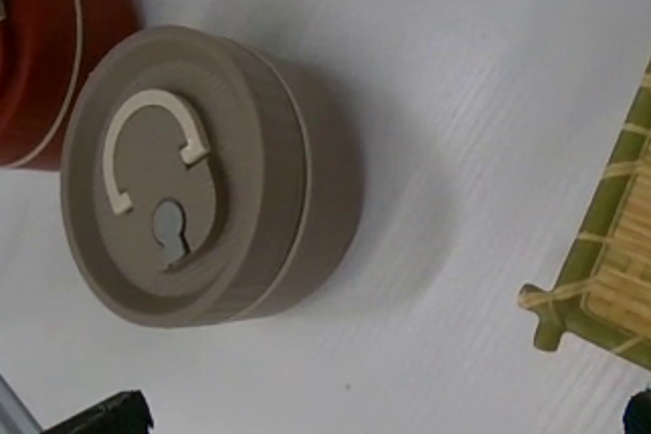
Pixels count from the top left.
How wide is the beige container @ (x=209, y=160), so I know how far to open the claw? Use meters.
Somewhere near 0.126 m.
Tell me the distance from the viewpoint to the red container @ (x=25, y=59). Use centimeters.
About 34.1 cm.
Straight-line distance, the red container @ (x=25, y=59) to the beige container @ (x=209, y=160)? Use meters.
0.119 m or so.
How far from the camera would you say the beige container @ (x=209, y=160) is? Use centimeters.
Estimated at 29.0 cm.
